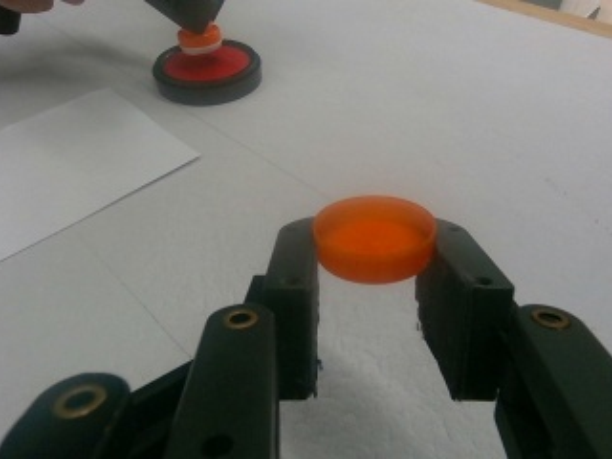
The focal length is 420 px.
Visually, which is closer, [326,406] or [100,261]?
[326,406]

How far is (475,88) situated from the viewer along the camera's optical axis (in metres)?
0.267

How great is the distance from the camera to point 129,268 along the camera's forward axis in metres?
0.174

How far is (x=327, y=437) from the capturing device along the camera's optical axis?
12.6 centimetres

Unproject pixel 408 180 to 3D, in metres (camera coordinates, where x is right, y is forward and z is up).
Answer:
(0.052, 0.206, 0.024)

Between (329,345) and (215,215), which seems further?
(215,215)

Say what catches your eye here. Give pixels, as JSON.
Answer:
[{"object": "orange cap", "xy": [373, 236]}]

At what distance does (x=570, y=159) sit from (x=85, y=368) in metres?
0.242

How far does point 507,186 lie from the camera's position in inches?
7.90

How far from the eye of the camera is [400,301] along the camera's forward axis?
0.158 meters

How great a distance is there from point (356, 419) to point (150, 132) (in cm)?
19.0

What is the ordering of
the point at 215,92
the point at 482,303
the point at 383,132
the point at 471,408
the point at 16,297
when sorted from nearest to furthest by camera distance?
the point at 482,303, the point at 471,408, the point at 16,297, the point at 383,132, the point at 215,92

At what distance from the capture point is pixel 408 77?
27.9 centimetres

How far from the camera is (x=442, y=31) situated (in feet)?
1.087

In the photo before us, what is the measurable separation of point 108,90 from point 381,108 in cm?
17.5

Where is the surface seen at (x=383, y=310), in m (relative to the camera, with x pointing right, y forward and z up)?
(0.029, 0.155, -0.031)

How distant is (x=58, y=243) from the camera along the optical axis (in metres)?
0.184

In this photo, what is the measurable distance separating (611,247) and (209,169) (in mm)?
191
